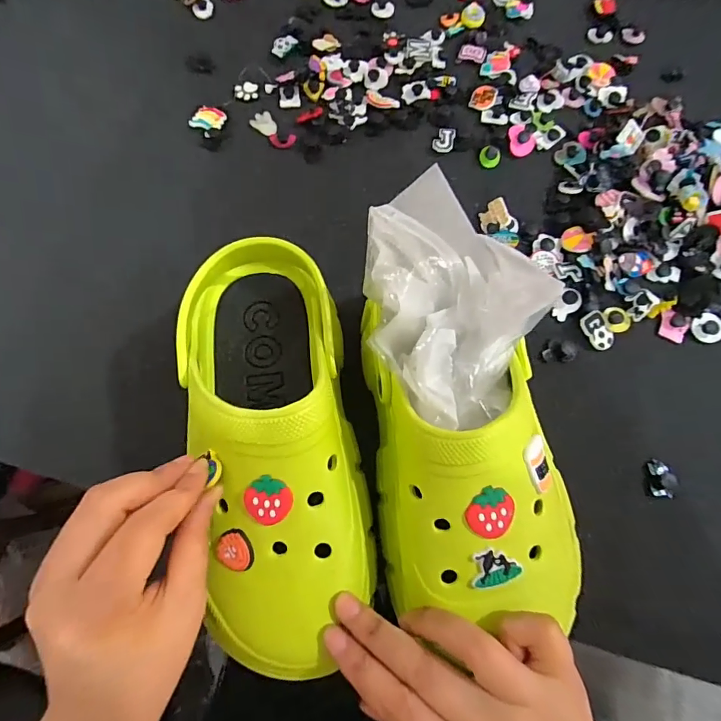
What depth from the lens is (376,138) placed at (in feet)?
1.37

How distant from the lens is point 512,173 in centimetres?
41.3

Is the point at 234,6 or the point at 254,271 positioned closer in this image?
the point at 254,271

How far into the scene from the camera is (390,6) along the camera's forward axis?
475mm

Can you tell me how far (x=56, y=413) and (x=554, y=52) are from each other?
22.56 inches

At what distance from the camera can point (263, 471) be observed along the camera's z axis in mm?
227

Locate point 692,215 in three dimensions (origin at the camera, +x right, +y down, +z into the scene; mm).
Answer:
(276, -121, 365)

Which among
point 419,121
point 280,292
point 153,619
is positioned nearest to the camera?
point 153,619

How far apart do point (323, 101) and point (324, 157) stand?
0.07m

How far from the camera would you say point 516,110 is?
1.391ft

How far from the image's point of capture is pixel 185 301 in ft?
0.87

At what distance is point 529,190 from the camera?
0.40 metres

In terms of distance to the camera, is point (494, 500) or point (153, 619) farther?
point (494, 500)

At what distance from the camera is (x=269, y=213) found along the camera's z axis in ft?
1.33

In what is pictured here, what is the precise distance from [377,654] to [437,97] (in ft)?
1.53

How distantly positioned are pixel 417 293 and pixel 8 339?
352 mm

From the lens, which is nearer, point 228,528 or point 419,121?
point 228,528

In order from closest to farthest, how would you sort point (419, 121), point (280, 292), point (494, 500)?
point (494, 500), point (280, 292), point (419, 121)

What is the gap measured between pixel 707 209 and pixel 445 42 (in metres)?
0.30

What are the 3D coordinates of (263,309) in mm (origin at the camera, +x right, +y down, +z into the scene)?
(-67, -35, 301)

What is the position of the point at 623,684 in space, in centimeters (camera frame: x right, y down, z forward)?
(30.3, 37.3, 50.5)

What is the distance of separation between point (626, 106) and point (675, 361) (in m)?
0.25

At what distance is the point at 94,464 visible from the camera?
325 mm
